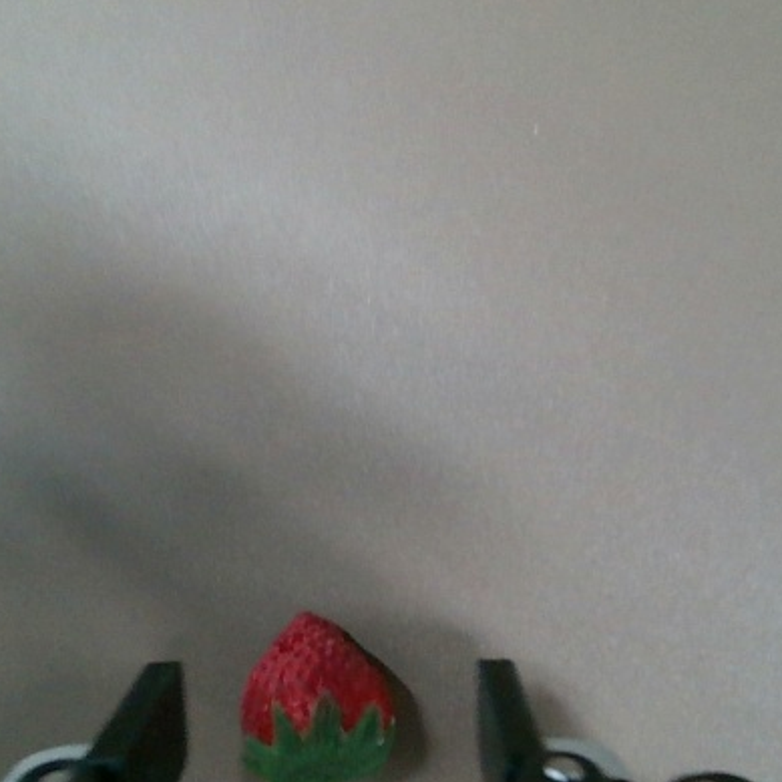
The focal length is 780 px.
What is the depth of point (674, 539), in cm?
16.8
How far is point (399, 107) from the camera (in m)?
0.205
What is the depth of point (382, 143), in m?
0.204
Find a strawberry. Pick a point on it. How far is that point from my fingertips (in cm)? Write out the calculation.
Where the fingertips would meet: at (329, 694), depth: about 16.4 cm
Strawberry: at (318, 732), depth: about 15.9 cm
Forward = object depth - fingertip depth = 15.9 - 16.4 = -0.5 cm
Right of the fingertips: about -0.2 cm
Down from the fingertips: about 0.6 cm
Total distance = sqrt(forward^2 + right^2 + down^2) = sqrt((-0.5)^2 + (-0.2)^2 + 0.6^2) = 0.8 cm
